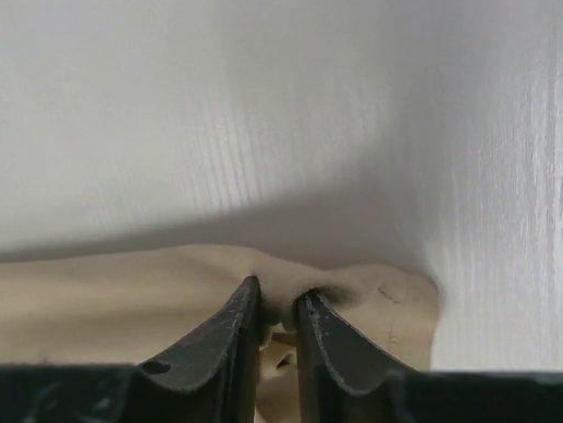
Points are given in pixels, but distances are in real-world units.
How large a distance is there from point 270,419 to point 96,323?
90mm

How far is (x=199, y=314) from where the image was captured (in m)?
0.176

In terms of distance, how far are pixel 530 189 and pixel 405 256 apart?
4.9 centimetres

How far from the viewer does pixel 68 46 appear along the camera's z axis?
7.54 inches

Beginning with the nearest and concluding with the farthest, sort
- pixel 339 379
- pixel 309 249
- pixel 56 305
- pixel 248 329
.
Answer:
pixel 339 379 → pixel 248 329 → pixel 309 249 → pixel 56 305

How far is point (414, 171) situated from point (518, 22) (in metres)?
0.054

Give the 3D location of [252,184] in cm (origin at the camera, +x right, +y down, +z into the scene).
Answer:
(-1.2, -1.1, 18.0)

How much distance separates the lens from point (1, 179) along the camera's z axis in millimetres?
246

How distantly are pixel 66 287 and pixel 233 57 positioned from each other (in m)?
0.127

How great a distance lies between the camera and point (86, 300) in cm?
19.3

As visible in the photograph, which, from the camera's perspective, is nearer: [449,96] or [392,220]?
[449,96]

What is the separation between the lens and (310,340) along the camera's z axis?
9.0cm

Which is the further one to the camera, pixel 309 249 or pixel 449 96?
pixel 309 249

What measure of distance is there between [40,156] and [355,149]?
169mm

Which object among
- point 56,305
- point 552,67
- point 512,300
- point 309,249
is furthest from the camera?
point 56,305

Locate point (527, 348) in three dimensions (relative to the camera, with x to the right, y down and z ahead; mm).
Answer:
(94, 52, 158)

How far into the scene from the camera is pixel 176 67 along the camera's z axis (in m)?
0.174

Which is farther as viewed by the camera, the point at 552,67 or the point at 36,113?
the point at 36,113

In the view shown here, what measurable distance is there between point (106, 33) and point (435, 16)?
13.1 centimetres

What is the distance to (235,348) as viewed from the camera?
0.282 ft

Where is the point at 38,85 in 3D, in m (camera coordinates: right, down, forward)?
(-0.117, -0.060, 0.208)

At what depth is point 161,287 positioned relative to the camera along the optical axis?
7.00 inches

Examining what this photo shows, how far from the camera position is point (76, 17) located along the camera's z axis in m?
0.185
